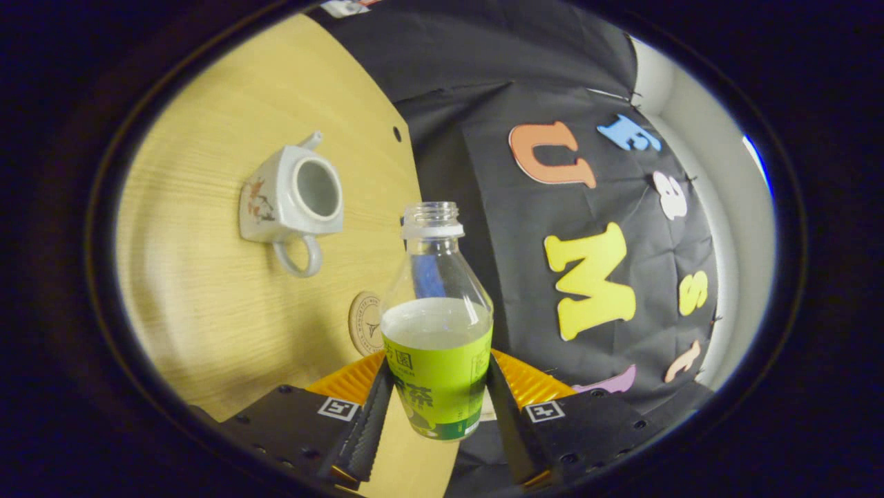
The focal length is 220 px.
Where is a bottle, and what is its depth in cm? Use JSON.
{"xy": [437, 310], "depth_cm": 10.0}
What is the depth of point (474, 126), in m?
0.72
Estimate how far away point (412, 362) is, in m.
0.10
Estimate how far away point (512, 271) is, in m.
0.63
